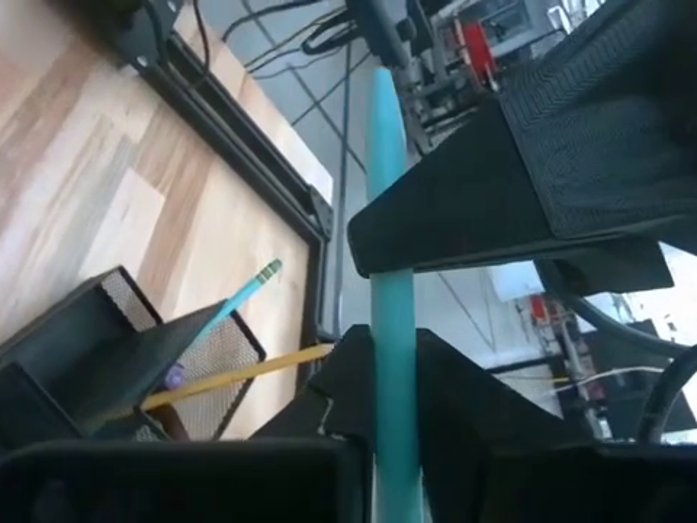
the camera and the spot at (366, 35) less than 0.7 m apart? no
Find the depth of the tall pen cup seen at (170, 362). approximately 0.263 m
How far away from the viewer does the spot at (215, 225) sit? approximately 0.490 m
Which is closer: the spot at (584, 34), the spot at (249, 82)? the spot at (584, 34)
